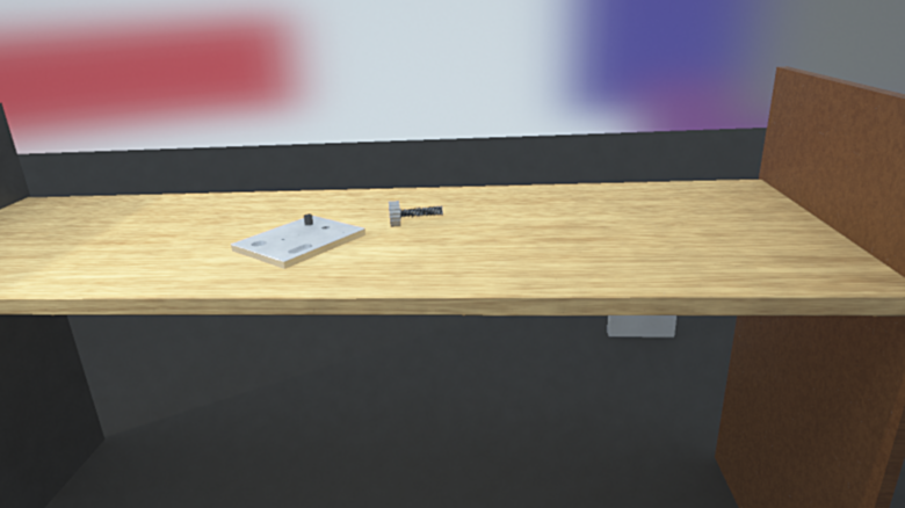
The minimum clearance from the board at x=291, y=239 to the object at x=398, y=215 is 5 centimetres.
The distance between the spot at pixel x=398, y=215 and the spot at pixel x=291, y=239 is 20 centimetres.
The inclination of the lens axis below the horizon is 22 deg.
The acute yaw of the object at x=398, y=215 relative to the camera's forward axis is 84 deg.
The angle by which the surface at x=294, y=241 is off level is 2 deg.
